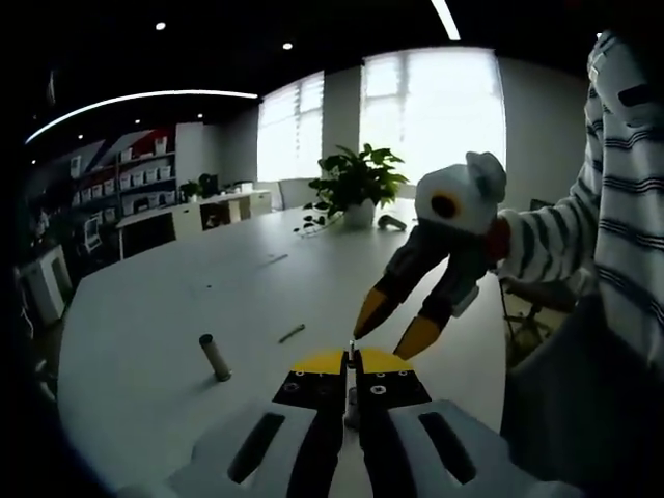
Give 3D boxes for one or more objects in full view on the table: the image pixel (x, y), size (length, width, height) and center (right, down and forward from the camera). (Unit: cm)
brown cylindrical tube: [220, 368], [2.3, 1.4, 6.5], [-14.5, 13.5, 21.9] cm

